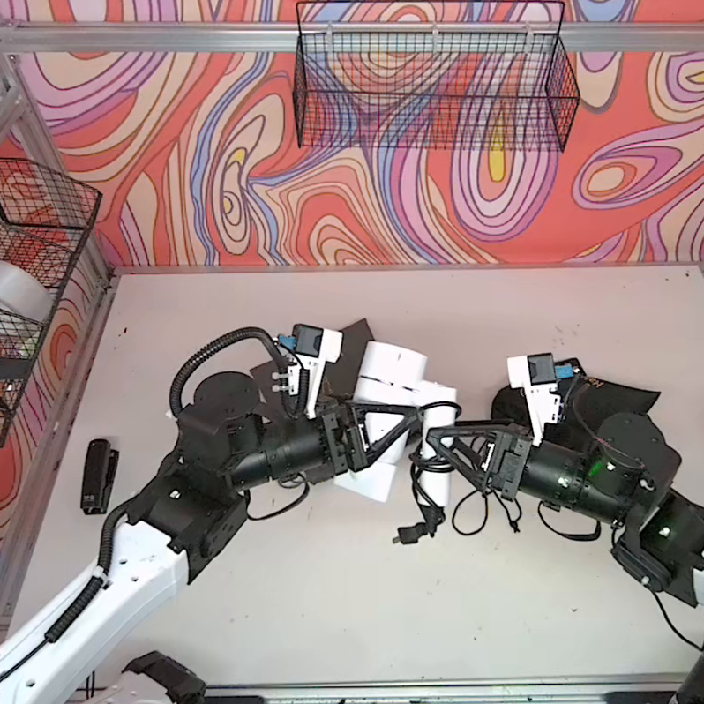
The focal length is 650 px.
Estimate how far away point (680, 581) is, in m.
0.564
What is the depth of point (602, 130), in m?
1.036
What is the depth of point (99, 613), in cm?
47.5
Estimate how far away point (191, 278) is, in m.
1.246
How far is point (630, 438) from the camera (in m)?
0.568
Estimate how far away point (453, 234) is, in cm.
122.3
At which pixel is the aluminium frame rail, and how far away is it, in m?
(11, 36), 0.891 m
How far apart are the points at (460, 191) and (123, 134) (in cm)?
57.3
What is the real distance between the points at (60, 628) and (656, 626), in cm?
70.6
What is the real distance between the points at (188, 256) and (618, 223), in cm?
81.4
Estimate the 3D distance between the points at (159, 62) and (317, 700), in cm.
89.7
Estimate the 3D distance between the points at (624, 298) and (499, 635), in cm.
65.7
